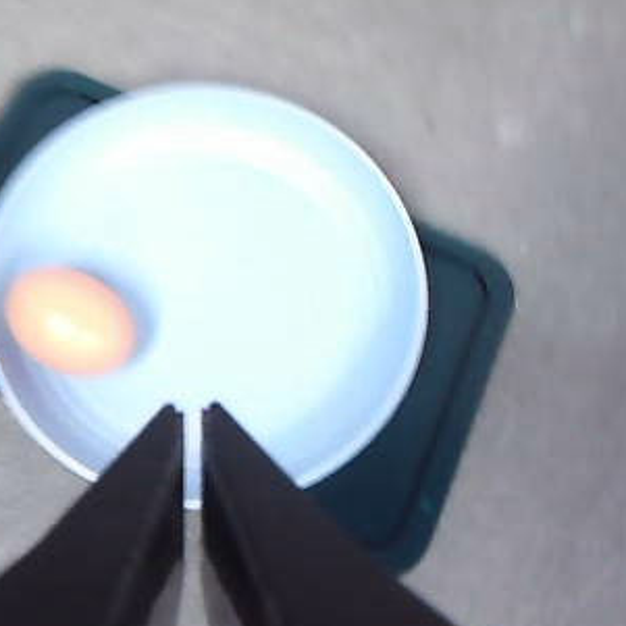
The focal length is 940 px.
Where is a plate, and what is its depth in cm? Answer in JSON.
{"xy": [256, 244], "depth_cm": 44.9}
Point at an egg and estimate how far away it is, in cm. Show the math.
Position in the image: (67, 317)
Edge pixels: (9, 291), (132, 353)
Size in the image = sqrt((132 - 9)^2 + (353 - 291)^2) = 138 px
True size: about 5.9 cm
Distance from the camera = focal length * true size / size in the image = 940 * 5.9 / 138 = 40.2 cm
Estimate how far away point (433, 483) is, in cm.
40.9
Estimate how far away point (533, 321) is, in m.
0.451
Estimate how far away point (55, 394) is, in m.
0.415
